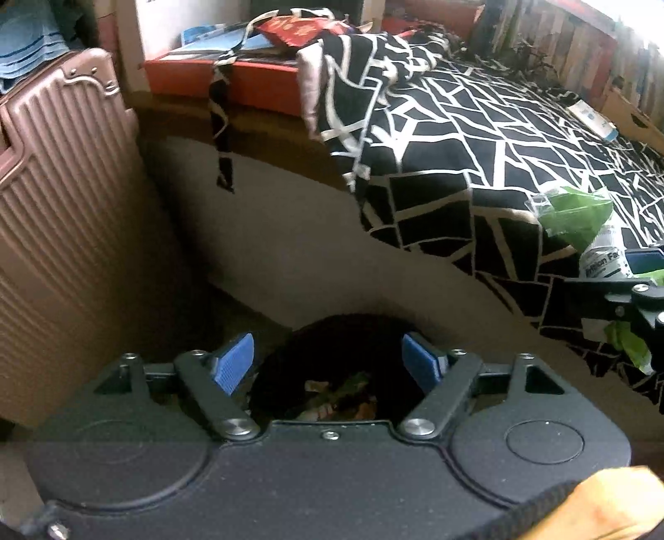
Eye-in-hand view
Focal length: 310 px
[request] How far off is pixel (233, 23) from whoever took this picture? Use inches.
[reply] About 15.8 inches
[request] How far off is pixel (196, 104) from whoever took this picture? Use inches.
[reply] About 12.7 inches
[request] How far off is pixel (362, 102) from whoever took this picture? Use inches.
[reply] About 10.4 inches
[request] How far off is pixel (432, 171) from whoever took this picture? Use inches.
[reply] About 9.6 inches
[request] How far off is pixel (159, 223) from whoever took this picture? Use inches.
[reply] About 17.7 inches
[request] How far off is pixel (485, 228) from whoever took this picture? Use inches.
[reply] About 9.9 inches
